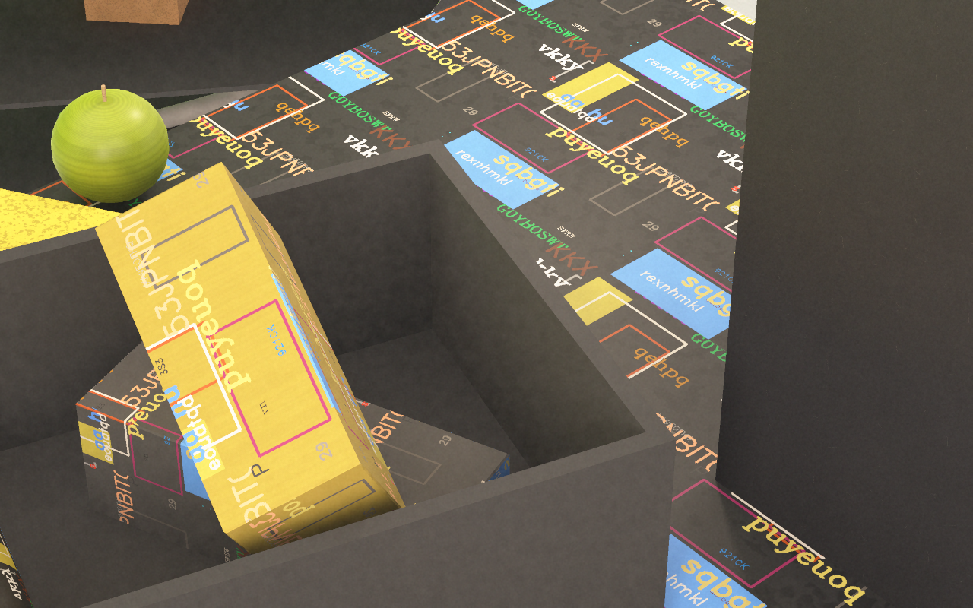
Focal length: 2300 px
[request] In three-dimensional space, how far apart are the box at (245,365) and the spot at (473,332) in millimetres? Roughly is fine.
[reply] 232 mm
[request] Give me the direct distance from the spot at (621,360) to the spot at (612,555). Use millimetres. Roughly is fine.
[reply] 221 mm
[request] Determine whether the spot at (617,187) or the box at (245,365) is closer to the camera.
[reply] the box at (245,365)
